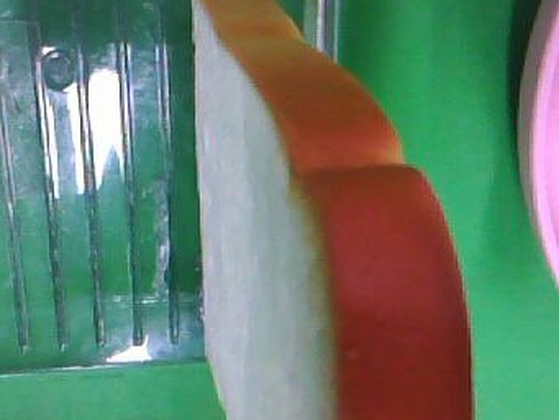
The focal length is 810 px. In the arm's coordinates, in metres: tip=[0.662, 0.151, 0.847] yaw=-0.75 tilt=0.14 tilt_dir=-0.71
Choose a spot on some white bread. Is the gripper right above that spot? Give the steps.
White bread: at (336, 335)
Where the gripper would land: (294, 347)
Error right in the picture ≈ 0.003 m
Error up in the picture ≈ 0.015 m
Picture right, in the arm's axes = (cos(yaw), sin(yaw)) = (cos(-0.75), sin(-0.75)) = (0.732, -0.682)
Picture up, in the arm's axes = (-sin(yaw), cos(yaw)) = (0.682, 0.732)
Move = error right * picture right + error up * picture up = 0.003 * (0.732, -0.682) + 0.015 * (0.682, 0.732) = (0.012, 0.009) m
Target = tip + move = (0.662, 0.151) + (0.012, 0.009) = (0.674, 0.160) m
Length of the move = sqrt(0.012^2 + 0.009^2) = 0.015 m
Lined up (within 0.02 m)? 0.015 < 0.02, so yes
